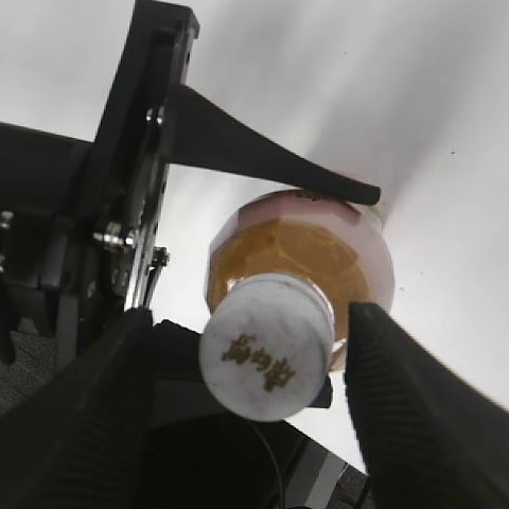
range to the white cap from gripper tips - 0.008 meters.
